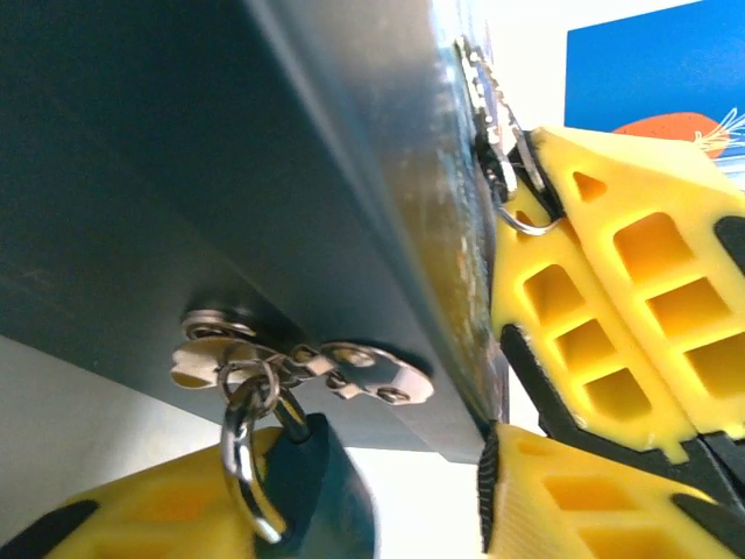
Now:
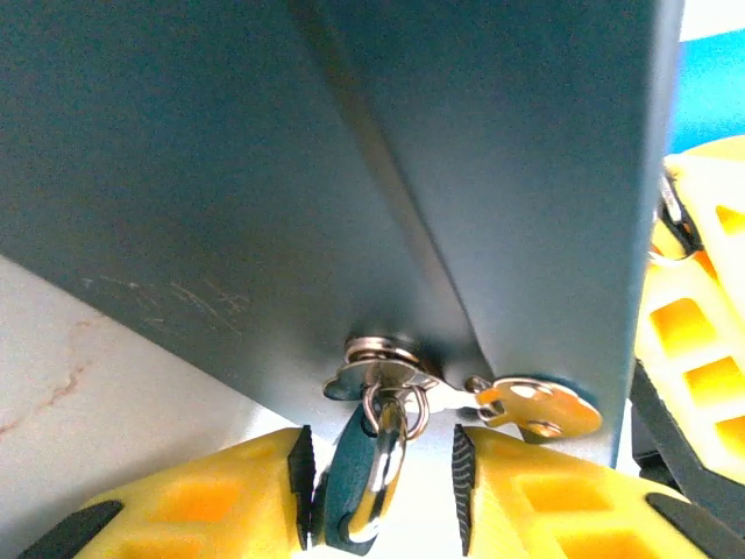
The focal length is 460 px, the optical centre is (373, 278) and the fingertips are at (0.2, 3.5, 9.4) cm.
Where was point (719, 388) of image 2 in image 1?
[588, 351]
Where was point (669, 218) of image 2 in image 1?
[533, 186]
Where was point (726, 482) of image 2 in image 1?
[598, 441]
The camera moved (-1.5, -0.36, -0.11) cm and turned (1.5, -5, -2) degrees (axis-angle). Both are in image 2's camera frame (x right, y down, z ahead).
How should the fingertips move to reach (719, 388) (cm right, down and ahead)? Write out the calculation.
In image 1: (588, 351)
Lens distortion: small
With the camera's turn undone = (588, 351) rotated by (-1.5, 5, 2) degrees = (637, 376)
Parallax in x = 637 − 719 = -82 px
Pixels from centre = 637 − 373 = 264 px
Depth = (focal length × move right − pixels from centre × move ahead) ÷ parallax = (460 × (-1.5) − 264 × (-0.11)) ÷ (-82) = (-690 − (-29.04)) ÷ (-82) = -660.96 ÷ (-82) = 8.1 cm
Right of the camera = (x − centre x) × depth ÷ focal length = (719 − 373) × 8.1 ÷ 460 = 6.1 cm
Down from the camera = (y − centre y) × depth ÷ focal length = (388 − 278) × 8.1 ÷ 460 = 1.9 cm
From the fingertips = (right, down, depth) − fingertips = (6.1, 1.9, 8.1) − (0.2, 3.5, 9.4) = (5.9, -1.6, -1.3) cm
If I closed now, would that point be between the fingertips? no
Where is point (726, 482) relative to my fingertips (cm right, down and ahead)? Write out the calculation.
In image 1: (598, 441)
Lens distortion: small
With the camera's turn undone = (598, 441) rotated by (-1.5, 5, 2) degrees = (646, 472)
Parallax in x = 646 − 726 = -80 px
Pixels from centre = 646 − 373 = 273 px
Depth = (focal length × move right − pixels from centre × move ahead) ÷ parallax = (460 × (-1.5) − 273 × (-0.11)) ÷ (-80) = (-690 − (-30.03)) ÷ (-80) = -659.97 ÷ (-80) = 8.2 cm
Right of the camera = (x − centre x) × depth ÷ focal length = (726 − 373) × 8.2 ÷ 460 = 6.3 cm
Down from the camera = (y − centre y) × depth ÷ focal length = (482 − 278) × 8.2 ÷ 460 = 3.6 cm
From the fingertips = (right, down, depth) − fingertips = (6.3, 3.6, 8.2) − (0.2, 3.5, 9.4) = (6.1, 0.1, -1.2) cm
If I closed now, would that point be between the fingertips? no
